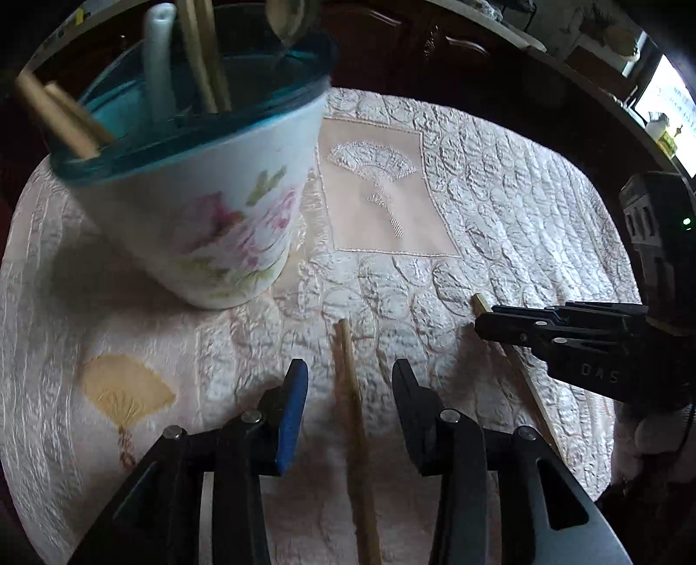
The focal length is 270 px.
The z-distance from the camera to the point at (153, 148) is 0.04 meters.
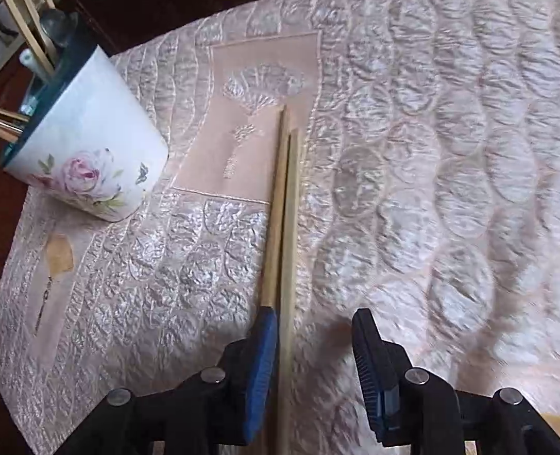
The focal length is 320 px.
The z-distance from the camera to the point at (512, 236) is 0.12 meters.
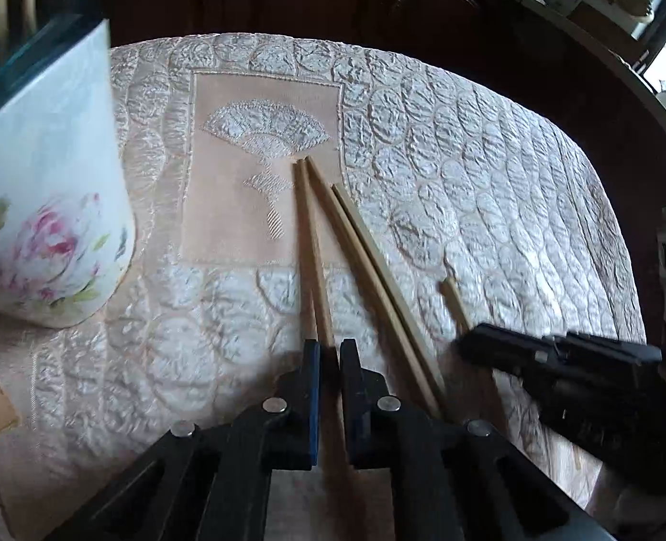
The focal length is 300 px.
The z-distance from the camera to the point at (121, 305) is 0.11 meters.
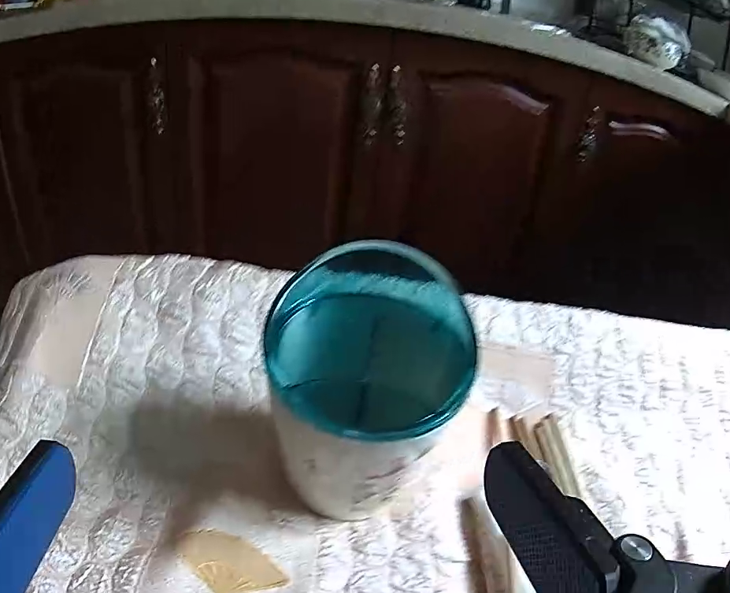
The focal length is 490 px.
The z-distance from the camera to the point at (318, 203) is 0.96 meters.
